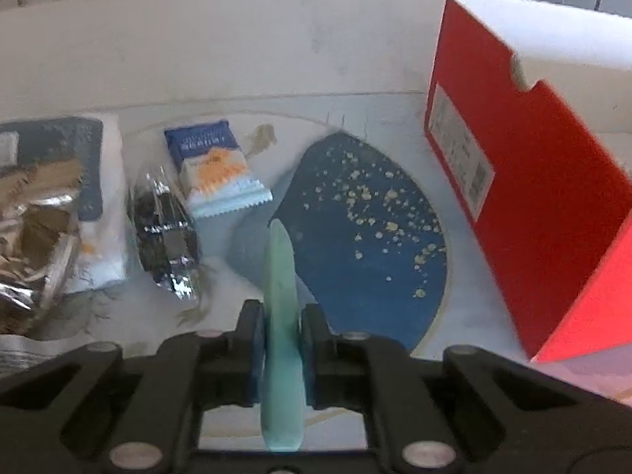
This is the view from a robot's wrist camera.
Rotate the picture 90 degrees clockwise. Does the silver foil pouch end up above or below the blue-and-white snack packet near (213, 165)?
Above.
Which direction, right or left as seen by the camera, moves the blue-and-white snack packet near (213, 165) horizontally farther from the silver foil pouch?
Right.
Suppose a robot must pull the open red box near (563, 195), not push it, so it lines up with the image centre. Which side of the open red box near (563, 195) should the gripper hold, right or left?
Left.
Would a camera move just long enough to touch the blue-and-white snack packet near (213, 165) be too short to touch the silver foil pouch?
No.
